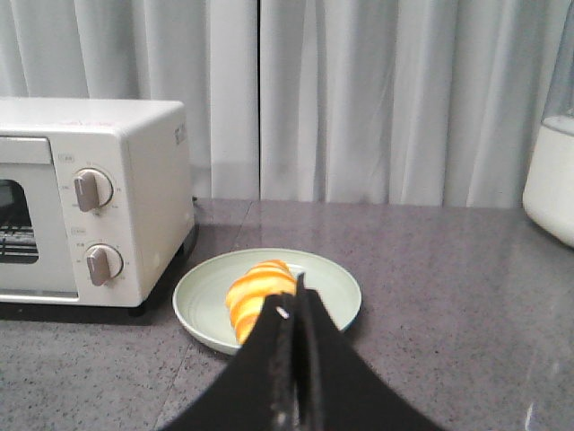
Operator: depth check: the bread at pixel (256, 291) vs the pale green plate at pixel (336, 287), which is farther
Use a full sentence.
Robot: Of the bread at pixel (256, 291) and the pale green plate at pixel (336, 287), the more distant from the viewpoint is the pale green plate.
Operator: Under 100 cm from the camera, point (297, 101)? Answer yes or no.
Robot: yes
Operator: Tell me the distance between the camera and point (281, 234). Measure in centimetres. Use a full sentence.
Robot: Relative to the camera, point (281, 234) sits at a depth of 67.5 cm.
Operator: is point (360, 295) closer than 60 cm to the camera
Answer yes or no.
Robot: yes
Operator: I'd like the distance from the camera to point (203, 55). Measure in centimetres. Use a full sentence.
Robot: The depth at point (203, 55) is 75.6 cm.
Operator: Let me check the distance from the pale green plate at pixel (336, 287) to the bread at pixel (256, 291). Measure in centimetres. Use a full sentence.
Robot: Measured point to point, the pale green plate at pixel (336, 287) and the bread at pixel (256, 291) are 11.4 cm apart.
Operator: Tell me the distance between the camera and point (406, 99). Measure in centimetres. Use a full sentence.
Robot: By my estimate, point (406, 99) is 74.8 cm from the camera.
Operator: Which of these is closer to the viewer: point (214, 125) or point (558, 197)? Use a full sentence.
Robot: In the comparison between point (214, 125) and point (558, 197), the closer to the camera is point (558, 197).
